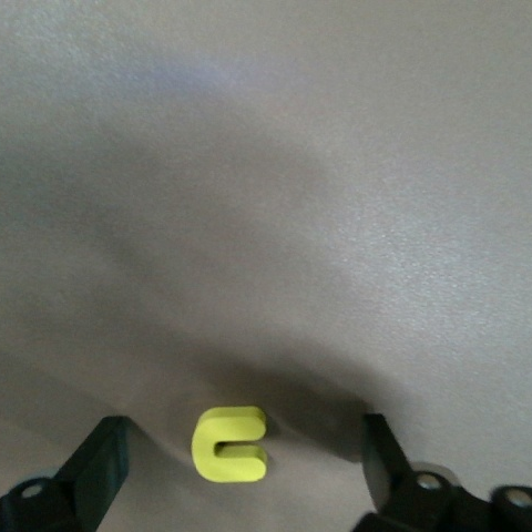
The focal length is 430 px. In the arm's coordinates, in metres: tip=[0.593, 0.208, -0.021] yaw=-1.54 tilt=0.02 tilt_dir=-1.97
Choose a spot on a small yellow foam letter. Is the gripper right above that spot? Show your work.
Small yellow foam letter: at (223, 460)
Spot straight below the gripper: (245, 423)
Offset right in the image ≈ -0.007 m
Offset up in the image ≈ -0.001 m
Image right, in the arm's axes = (cos(yaw), sin(yaw)) = (cos(-1.54), sin(-1.54)) = (0.031, -1.000)
Image up, in the arm's axes = (-sin(yaw), cos(yaw)) = (1.000, 0.031)
Move = offset right × image right + offset up × image up = -0.007 × (0.031, -1.000) + (-0.001) × (1.000, 0.031) = (-0.001, 0.007) m
New position = tip + move = (0.593, 0.208) + (-0.001, 0.007) = (0.592, 0.215) m
Distance to move = √((-0.001)² + 0.007²) = 0.007 m
Lined up (within 0.02 m)? 0.007 < 0.02, so yes
